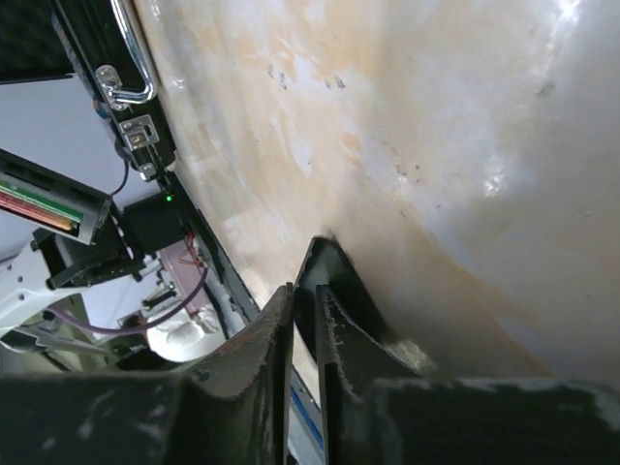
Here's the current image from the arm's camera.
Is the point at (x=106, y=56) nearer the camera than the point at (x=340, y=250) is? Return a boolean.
false
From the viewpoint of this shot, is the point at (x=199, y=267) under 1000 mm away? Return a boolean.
true
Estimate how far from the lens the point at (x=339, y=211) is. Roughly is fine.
about 114 mm
